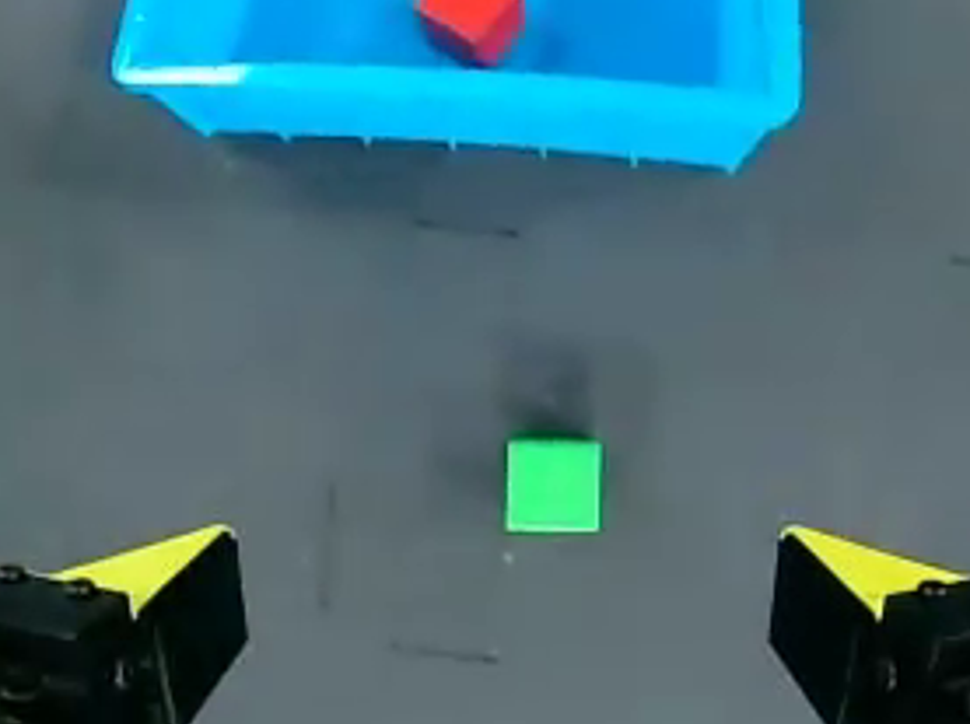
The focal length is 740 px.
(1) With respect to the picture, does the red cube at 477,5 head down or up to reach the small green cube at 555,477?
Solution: down
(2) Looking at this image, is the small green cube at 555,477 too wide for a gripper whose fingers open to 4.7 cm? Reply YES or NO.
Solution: NO
